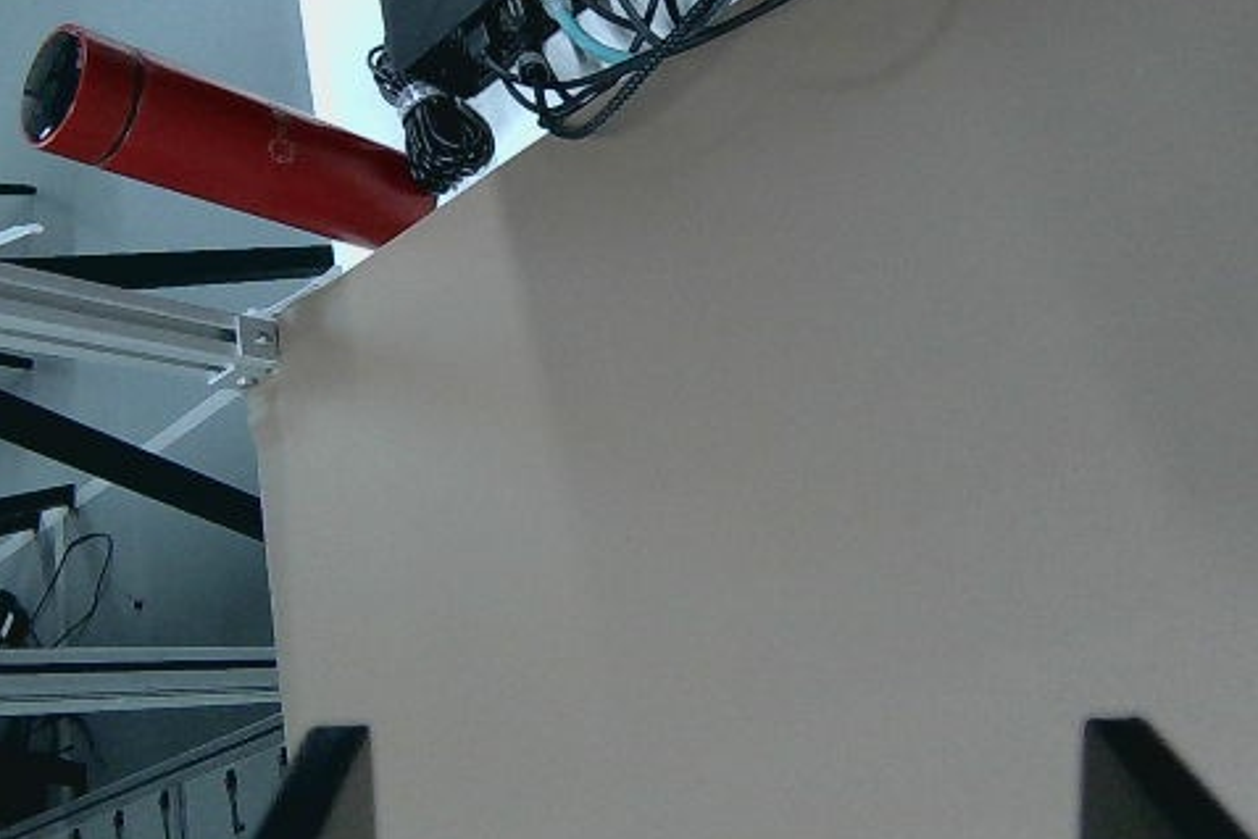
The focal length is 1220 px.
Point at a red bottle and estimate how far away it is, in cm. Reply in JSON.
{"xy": [219, 138], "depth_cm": 61.4}
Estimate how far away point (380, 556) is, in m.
0.602
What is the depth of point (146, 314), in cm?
64.1
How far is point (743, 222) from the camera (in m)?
0.497
